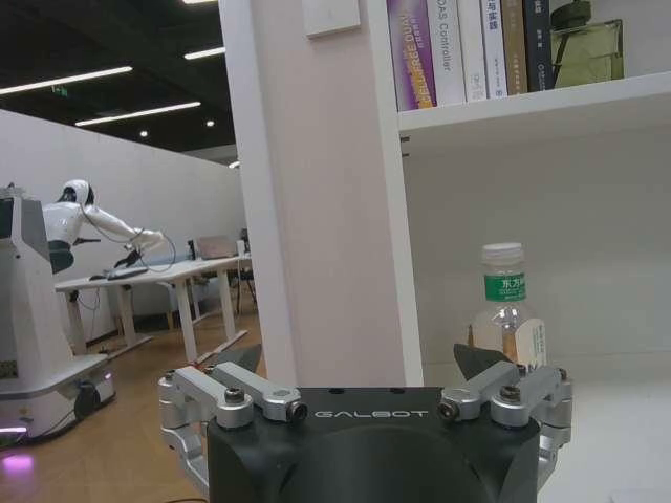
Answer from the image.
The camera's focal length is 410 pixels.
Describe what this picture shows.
A black and silver robot gripper is in front of a white shelf holding books and bottles, with a white humanoid robot near a table in the room behind.
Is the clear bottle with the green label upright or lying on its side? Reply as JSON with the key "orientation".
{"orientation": "upright"}
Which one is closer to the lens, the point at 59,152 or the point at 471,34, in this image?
Comparing how far the point at 59,152 and the point at 471,34 are from the camera, the nearer is the point at 471,34.
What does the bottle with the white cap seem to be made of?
Clear plastic
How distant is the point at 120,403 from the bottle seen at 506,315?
The vector from the bottle seen at 506,315 to the point at 120,403 has a length of 2.76 m.
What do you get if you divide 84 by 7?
Dividing 84 by 7 gives 12.
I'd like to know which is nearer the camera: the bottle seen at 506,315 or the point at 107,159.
The bottle seen at 506,315 and the point at 107,159 differ in depth, and the closer of them is the bottle seen at 506,315.
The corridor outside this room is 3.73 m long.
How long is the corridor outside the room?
The corridor is 3.73 m long.
